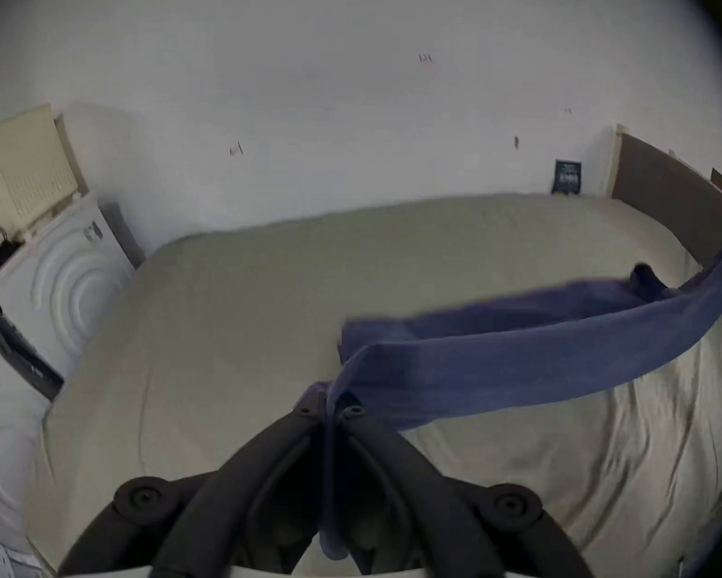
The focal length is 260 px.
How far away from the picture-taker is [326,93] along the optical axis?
2.061 feet

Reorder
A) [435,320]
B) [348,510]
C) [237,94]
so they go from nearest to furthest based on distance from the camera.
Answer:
[348,510] → [435,320] → [237,94]

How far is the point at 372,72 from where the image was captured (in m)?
0.597

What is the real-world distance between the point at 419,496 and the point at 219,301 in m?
0.555

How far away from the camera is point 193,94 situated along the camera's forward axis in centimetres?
55.6

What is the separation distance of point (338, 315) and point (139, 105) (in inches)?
39.20

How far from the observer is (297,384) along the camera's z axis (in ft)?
1.119

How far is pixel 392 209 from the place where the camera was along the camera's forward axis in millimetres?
759

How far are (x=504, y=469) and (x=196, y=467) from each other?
0.381m

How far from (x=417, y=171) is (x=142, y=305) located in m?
0.938

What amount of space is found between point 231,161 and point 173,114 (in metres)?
0.287

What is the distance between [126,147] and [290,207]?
71.4 cm

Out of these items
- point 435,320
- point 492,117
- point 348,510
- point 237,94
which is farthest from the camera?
point 492,117

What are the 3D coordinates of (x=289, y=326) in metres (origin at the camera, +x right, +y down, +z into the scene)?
(-0.122, 0.064, 0.430)

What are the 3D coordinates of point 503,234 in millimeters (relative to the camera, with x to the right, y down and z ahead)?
(356, -131, 578)

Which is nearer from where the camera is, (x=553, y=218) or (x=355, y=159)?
(x=553, y=218)

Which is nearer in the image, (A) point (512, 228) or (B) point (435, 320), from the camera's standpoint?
(B) point (435, 320)

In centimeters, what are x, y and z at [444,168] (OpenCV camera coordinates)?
(29.1, -40.7, 80.3)

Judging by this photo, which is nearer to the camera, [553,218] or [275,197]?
[553,218]

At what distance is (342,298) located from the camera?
471mm

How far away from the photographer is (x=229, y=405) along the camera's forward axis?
0.317 meters

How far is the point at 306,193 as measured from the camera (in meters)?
0.832

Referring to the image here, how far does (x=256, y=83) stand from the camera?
578 mm
